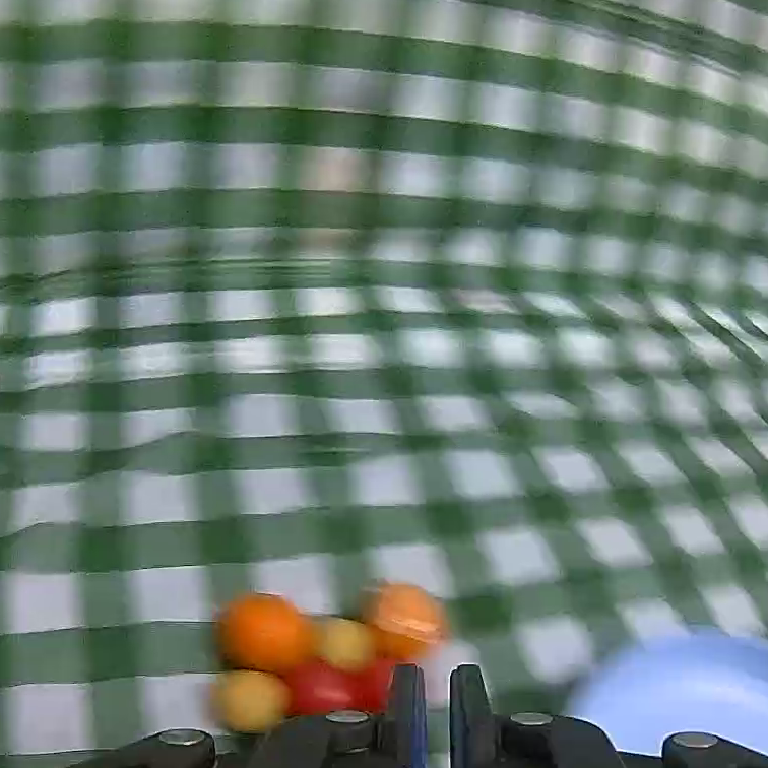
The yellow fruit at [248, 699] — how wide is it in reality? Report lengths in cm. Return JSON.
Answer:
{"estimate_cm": 3.2}
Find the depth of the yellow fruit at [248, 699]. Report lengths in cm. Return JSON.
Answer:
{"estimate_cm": 30.6}
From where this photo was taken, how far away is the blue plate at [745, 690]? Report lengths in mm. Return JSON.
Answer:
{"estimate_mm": 384}
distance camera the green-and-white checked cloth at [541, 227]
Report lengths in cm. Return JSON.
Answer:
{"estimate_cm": 58.3}
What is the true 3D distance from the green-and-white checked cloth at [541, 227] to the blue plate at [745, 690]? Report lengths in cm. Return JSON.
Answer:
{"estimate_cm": 39.2}
